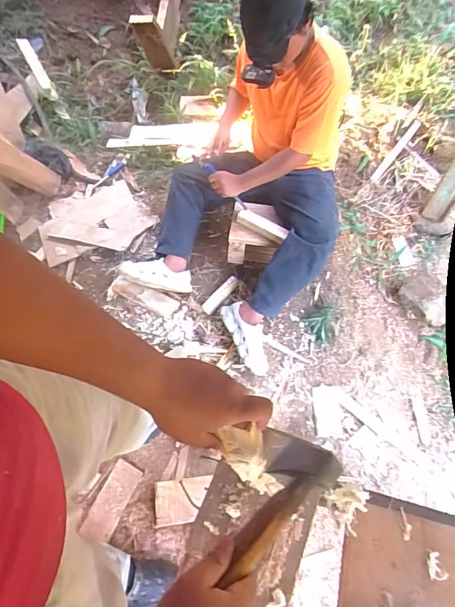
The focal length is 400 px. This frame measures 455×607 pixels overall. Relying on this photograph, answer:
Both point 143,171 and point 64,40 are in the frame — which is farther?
point 64,40

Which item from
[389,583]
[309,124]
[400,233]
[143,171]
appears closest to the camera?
[389,583]

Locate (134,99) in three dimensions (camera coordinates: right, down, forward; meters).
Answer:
(-0.463, -1.017, 1.972)

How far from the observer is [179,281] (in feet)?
4.896

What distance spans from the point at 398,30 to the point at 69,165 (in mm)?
1630

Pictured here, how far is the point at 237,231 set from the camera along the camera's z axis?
1.458 m

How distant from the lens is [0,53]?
2.034 meters

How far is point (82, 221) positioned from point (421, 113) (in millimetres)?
1521

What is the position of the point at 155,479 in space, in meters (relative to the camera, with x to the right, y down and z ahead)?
(-0.218, 0.534, 1.203)

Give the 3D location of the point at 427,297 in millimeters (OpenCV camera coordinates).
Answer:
(773, -25, 1534)

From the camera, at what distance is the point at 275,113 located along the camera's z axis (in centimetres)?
137.5

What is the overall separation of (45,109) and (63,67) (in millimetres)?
302

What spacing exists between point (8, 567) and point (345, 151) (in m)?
1.781

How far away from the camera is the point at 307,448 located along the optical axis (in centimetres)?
50.1

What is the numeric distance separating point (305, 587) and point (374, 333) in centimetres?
89.6

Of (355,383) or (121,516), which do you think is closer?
(121,516)

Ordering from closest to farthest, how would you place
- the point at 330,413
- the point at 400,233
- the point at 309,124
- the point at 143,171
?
the point at 309,124
the point at 330,413
the point at 400,233
the point at 143,171

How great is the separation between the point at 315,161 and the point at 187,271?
0.627m

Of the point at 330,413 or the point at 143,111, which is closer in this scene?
the point at 330,413

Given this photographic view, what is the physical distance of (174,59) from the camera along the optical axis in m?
1.936

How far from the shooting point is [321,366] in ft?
4.926

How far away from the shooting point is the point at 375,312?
157.9 centimetres

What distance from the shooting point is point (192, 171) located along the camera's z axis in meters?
1.528
